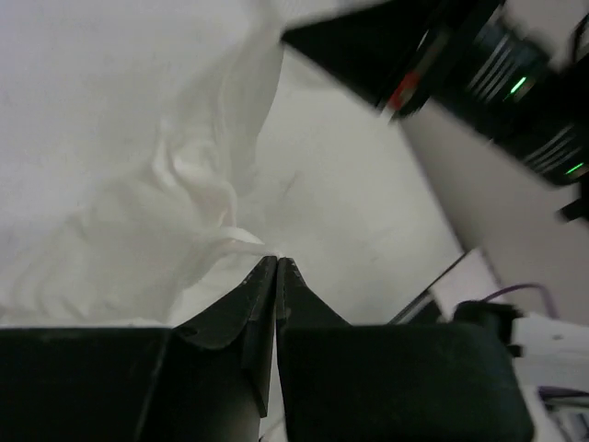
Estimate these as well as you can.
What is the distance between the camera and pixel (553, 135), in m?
0.205 meters.
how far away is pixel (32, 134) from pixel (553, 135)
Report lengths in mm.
401 millimeters.
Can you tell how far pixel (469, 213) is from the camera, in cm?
67.8 centimeters.
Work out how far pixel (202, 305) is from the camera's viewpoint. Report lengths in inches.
14.1 inches.
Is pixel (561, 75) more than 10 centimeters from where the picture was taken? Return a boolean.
True
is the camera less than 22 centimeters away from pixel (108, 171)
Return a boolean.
False
